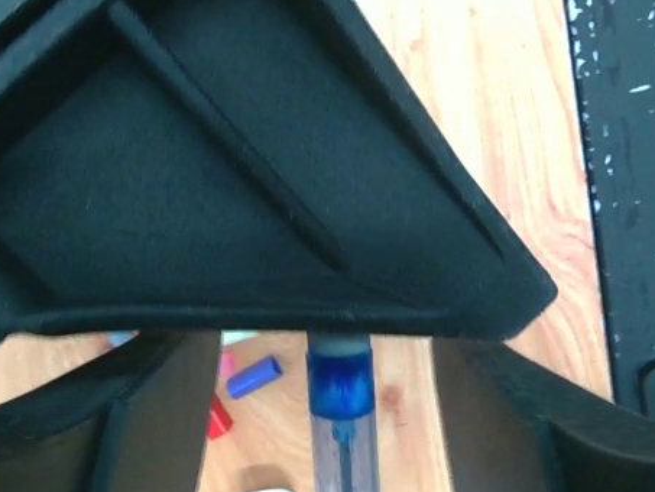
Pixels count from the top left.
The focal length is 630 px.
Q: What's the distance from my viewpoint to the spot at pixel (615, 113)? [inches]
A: From the viewpoint of this photo, the spot at pixel (615, 113) is 12.0 in away.
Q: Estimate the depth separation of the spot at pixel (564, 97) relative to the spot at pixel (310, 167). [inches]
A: Subtracting the depth of the spot at pixel (310, 167) from that of the spot at pixel (564, 97) gives 8.5 in.
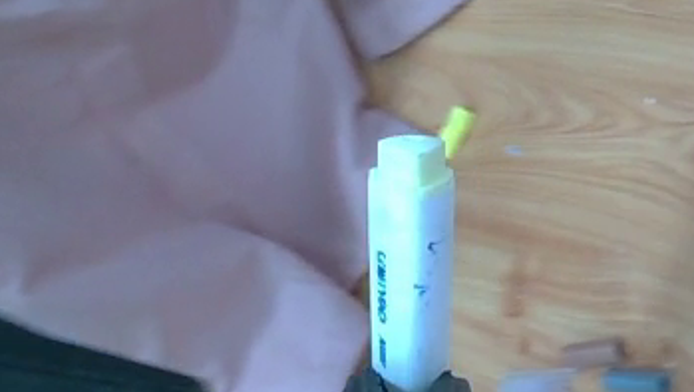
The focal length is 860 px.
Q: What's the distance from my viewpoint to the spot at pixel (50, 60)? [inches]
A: From the viewpoint of this photo, the spot at pixel (50, 60) is 18.9 in away.
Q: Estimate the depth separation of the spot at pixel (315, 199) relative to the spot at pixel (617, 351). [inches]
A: Subtracting the depth of the spot at pixel (617, 351) from that of the spot at pixel (315, 199) gives 6.6 in.
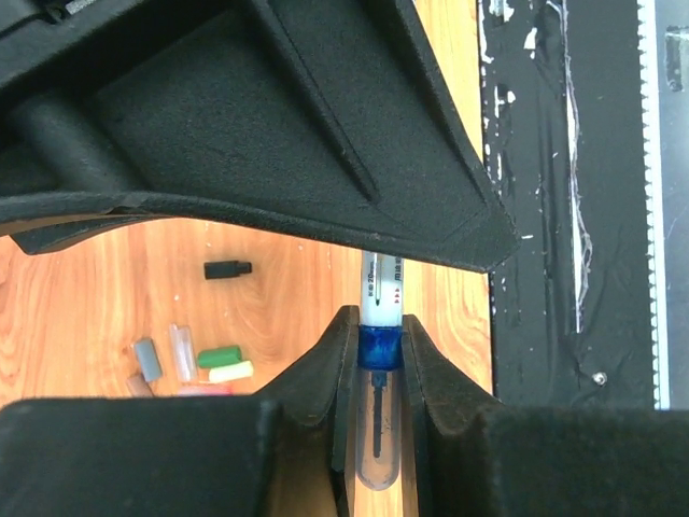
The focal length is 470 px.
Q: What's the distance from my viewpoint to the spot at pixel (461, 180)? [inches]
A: From the viewpoint of this photo, the spot at pixel (461, 180) is 4.0 in away.
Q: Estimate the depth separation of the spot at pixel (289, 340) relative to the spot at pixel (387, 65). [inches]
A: Subtracting the depth of the spot at pixel (387, 65) from that of the spot at pixel (289, 340) gives 10.3 in.
